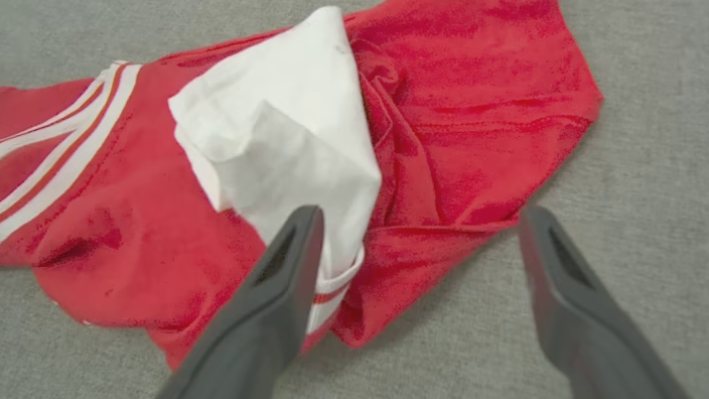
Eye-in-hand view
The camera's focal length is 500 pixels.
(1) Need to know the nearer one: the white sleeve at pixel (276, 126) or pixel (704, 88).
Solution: white sleeve at pixel (276, 126)
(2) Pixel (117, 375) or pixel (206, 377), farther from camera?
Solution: pixel (117, 375)
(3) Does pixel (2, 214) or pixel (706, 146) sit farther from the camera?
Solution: pixel (2, 214)
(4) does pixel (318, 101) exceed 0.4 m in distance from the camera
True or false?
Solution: False.
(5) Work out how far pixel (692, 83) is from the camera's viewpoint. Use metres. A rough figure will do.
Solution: 0.21
